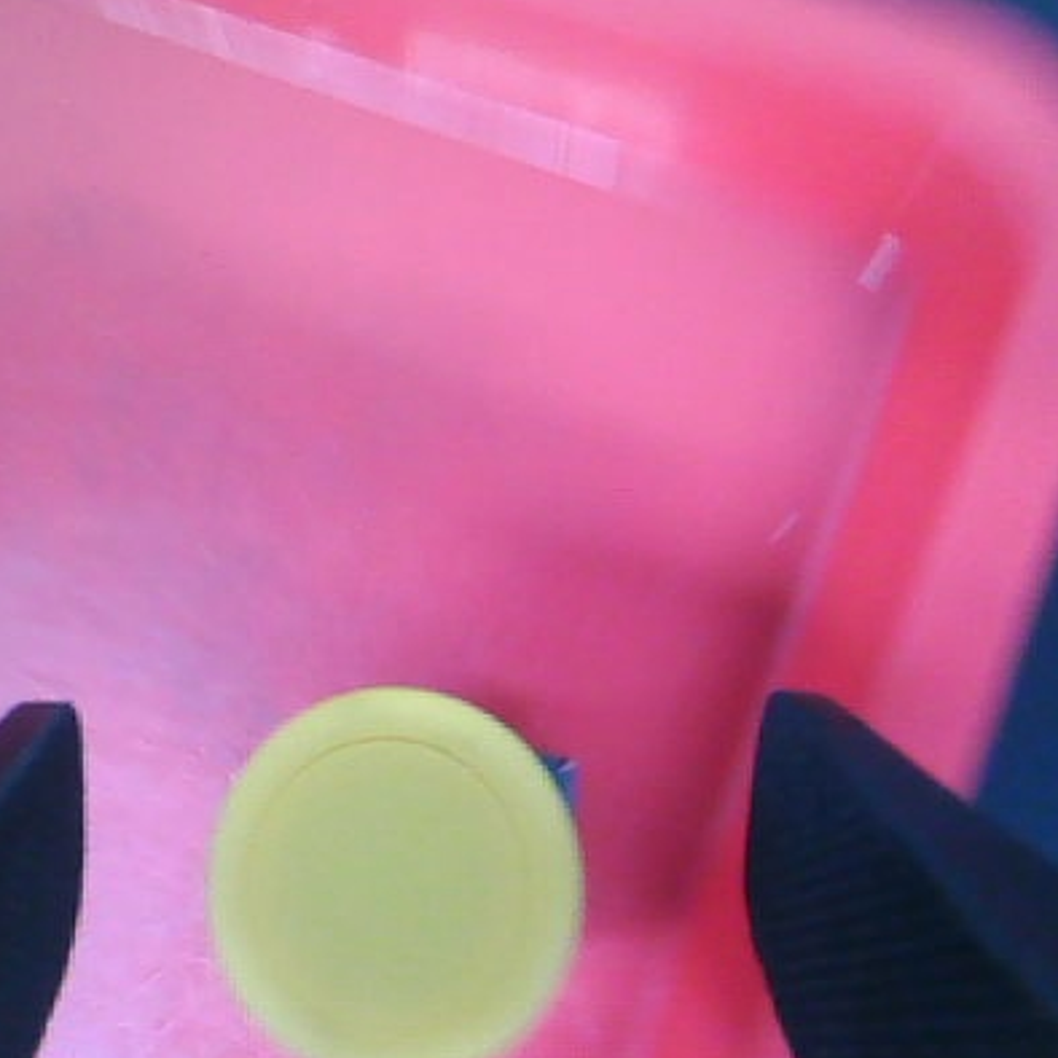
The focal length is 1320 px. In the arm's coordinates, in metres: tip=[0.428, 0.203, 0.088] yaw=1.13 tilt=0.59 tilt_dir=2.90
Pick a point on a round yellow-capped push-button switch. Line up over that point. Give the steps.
Round yellow-capped push-button switch: at (398, 890)
Spot straight below the gripper: (439, 787)
Gap right in the picture ≈ -0.004 m
Gap up in the picture ≈ -0.011 m
Picture right, in the arm's axes = (cos(yaw), sin(yaw)) = (cos(1.13), sin(1.13)) = (0.427, 0.904)
Picture up, in the arm's axes = (-sin(yaw), cos(yaw)) = (-0.904, 0.427)
Move = gap right × picture right + gap up × picture up = -0.004 × (0.427, 0.904) + (-0.011) × (-0.904, 0.427) = (0.008, -0.008) m
New position = tip + move = (0.428, 0.203) + (0.008, -0.008) = (0.436, 0.195) m
Length of the move = √(0.008² + (-0.008)²) = 0.011 m
Lined up to begin with (within 0.02 m)? 0.011 < 0.02, so yes
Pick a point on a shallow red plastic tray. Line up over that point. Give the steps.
Shallow red plastic tray: at (189, 304)
Spot straight below the gripper: (439, 787)
Gap right in the picture ≈ -0.054 m
Gap up in the picture ≈ 0.082 m
Picture right, in the arm's axes = (cos(yaw), sin(yaw)) = (cos(1.13), sin(1.13)) = (0.427, 0.904)
Picture up, in the arm's axes = (-sin(yaw), cos(yaw)) = (-0.904, 0.427)
Move = gap right × picture right + gap up × picture up = -0.054 × (0.427, 0.904) + 0.082 × (-0.904, 0.427) = (-0.097, -0.014) m
New position = tip + move = (0.428, 0.203) + (-0.097, -0.014) = (0.331, 0.189) m
Length of the move = √((-0.097)² + (-0.014)²) = 0.098 m
Lined up to begin with (within 0.02 m)? 0.098 ≥ 0.02, so no
